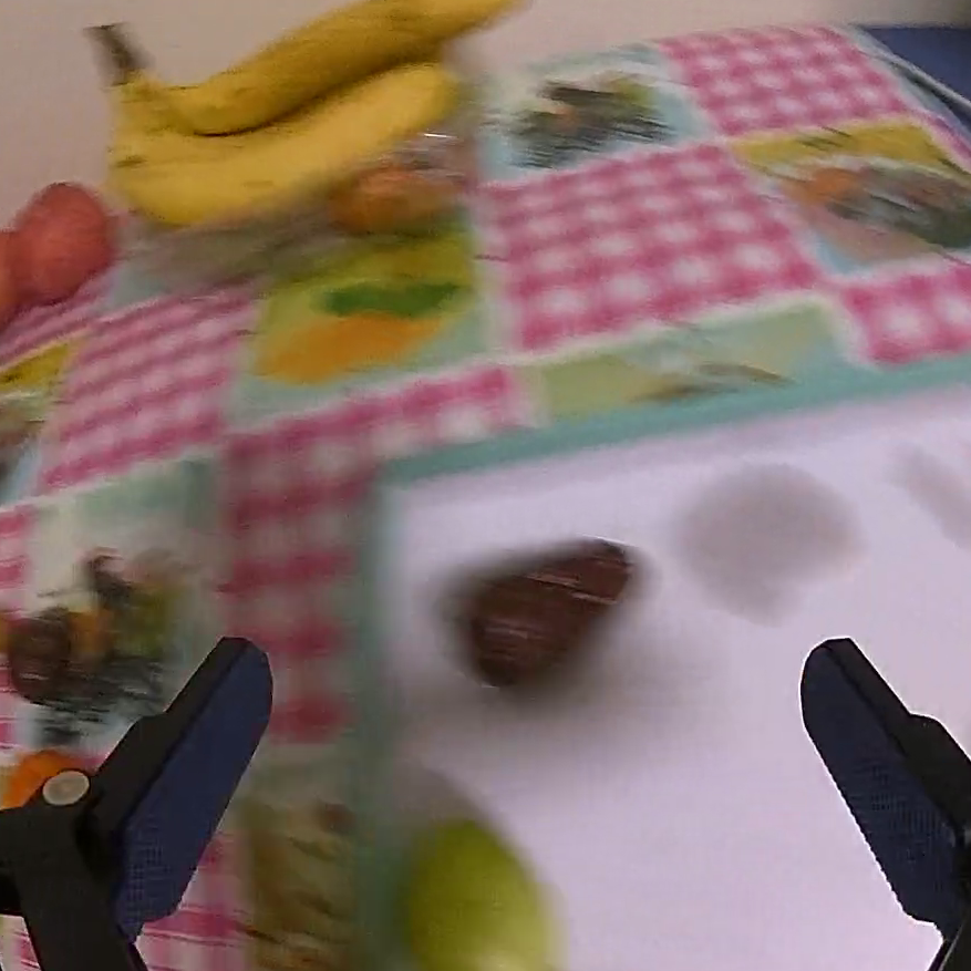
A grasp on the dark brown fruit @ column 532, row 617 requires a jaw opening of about 1 inch.
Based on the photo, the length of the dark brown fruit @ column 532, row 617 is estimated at 2 inches.
